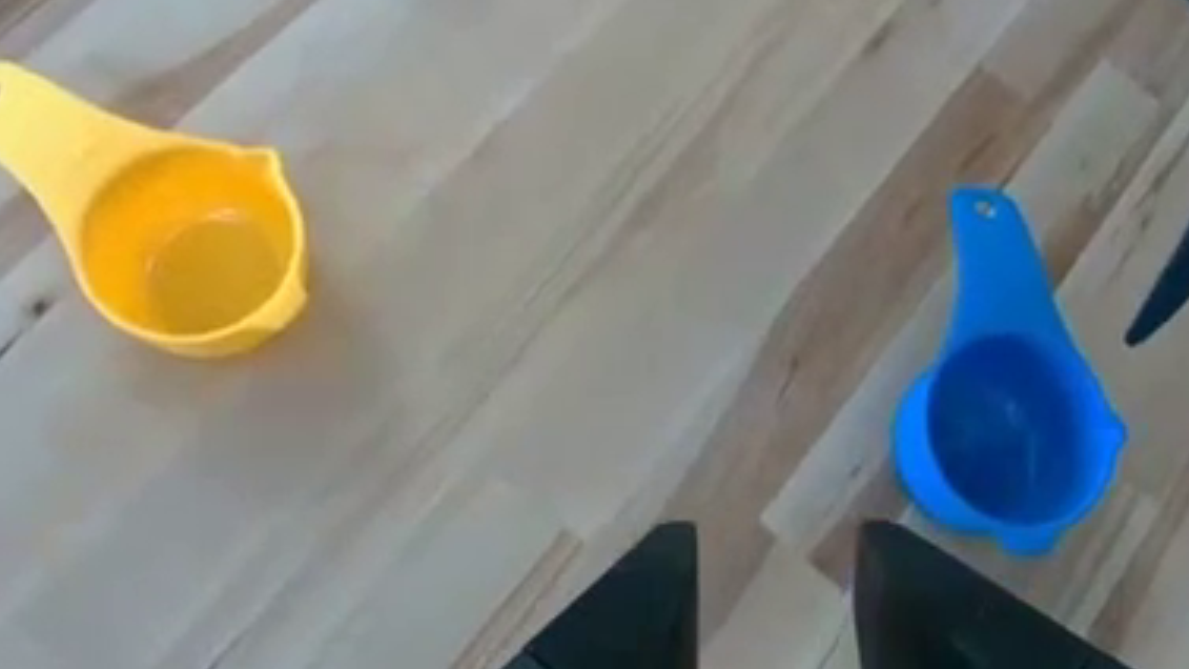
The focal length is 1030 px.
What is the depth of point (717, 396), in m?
0.401
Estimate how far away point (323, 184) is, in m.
0.391
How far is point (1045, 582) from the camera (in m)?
0.409
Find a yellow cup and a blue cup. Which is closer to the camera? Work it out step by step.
Yellow cup: at (171, 213), depth ≈ 36.3 cm
Blue cup: at (1007, 433), depth ≈ 41.6 cm
Compare the depths: 36.3 < 41.6
Closer: yellow cup
